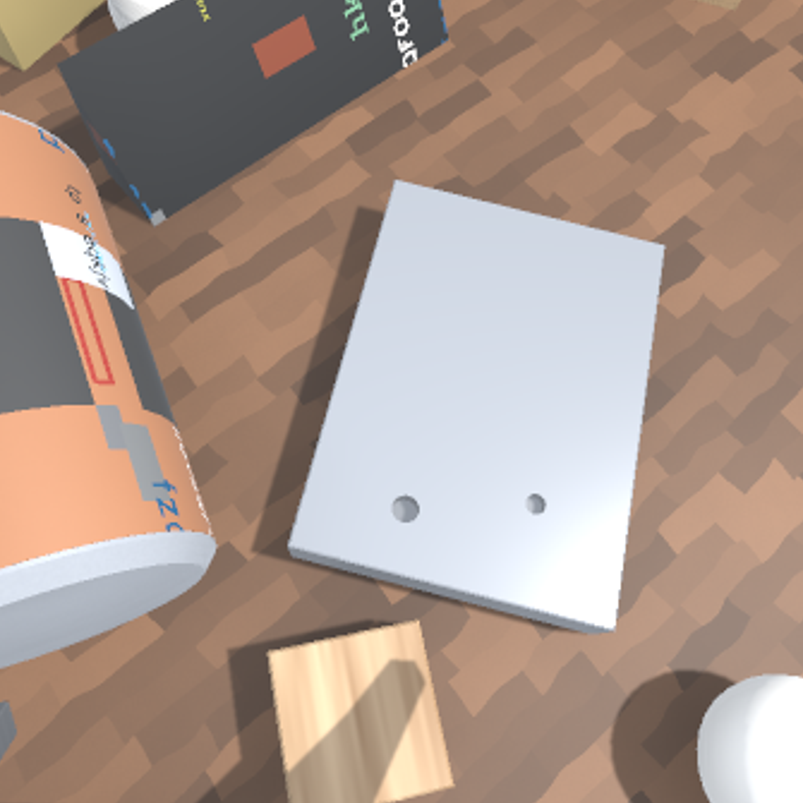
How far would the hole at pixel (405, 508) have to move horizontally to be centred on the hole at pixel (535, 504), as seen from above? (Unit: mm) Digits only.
33
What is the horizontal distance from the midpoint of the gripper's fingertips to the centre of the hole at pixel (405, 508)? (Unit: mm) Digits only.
43
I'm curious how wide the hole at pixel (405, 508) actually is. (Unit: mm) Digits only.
7
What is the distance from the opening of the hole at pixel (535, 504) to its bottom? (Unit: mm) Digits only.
4
